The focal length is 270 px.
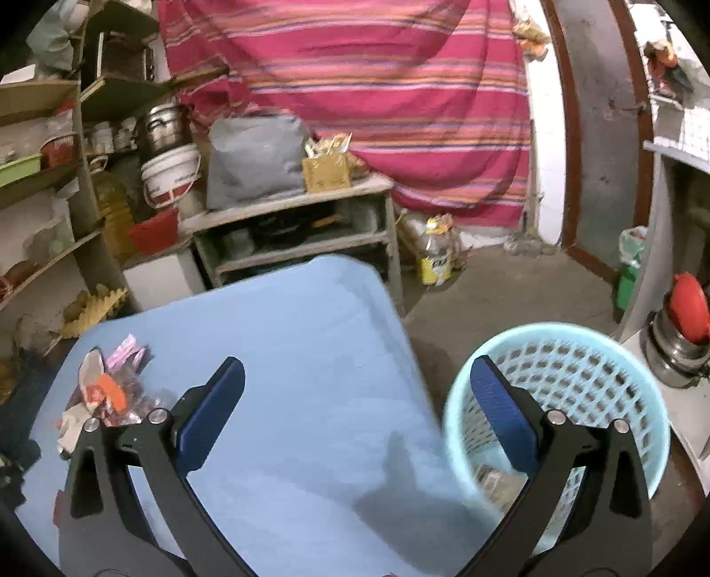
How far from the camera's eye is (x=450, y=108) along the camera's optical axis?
1.09m

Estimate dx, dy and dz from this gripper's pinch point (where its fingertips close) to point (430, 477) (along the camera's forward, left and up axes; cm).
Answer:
(3.8, -5.8, -11.4)

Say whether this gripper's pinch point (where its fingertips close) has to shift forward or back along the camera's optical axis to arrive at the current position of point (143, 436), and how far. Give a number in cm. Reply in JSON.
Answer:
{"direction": "back", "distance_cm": 8.1}

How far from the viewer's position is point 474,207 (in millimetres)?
1371

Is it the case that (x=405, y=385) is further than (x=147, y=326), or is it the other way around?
(x=147, y=326)

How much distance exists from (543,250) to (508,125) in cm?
77.9

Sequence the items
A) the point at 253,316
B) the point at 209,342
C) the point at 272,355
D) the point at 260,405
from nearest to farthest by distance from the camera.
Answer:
the point at 260,405
the point at 272,355
the point at 209,342
the point at 253,316

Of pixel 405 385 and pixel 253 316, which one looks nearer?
pixel 405 385

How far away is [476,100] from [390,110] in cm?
47.8

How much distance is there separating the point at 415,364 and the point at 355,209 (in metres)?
0.80

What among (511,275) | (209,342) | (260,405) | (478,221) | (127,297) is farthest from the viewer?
(478,221)

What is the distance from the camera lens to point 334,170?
0.88m

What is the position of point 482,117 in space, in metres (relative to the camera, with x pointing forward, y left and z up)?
(1.114, -0.660, 0.854)

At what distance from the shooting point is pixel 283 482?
0.18 meters

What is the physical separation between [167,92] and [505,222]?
2.03 meters

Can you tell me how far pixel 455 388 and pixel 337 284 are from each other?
0.27 m

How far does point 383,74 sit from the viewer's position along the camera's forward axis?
3.224 feet

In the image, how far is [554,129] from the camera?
109.7 centimetres

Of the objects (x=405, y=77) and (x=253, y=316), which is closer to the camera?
(x=253, y=316)

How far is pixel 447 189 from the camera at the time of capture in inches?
51.53

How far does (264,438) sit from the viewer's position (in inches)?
8.63

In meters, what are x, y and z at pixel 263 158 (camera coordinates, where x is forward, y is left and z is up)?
(0.875, 0.326, 0.446)

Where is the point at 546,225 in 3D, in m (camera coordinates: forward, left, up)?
(1.438, -1.251, 0.373)

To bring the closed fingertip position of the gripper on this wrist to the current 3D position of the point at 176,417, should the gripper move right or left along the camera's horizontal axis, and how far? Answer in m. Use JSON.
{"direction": "left", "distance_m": 0.054}

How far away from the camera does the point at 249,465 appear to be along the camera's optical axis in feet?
0.63

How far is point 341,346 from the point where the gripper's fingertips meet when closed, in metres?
0.19

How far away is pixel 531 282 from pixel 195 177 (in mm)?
1680
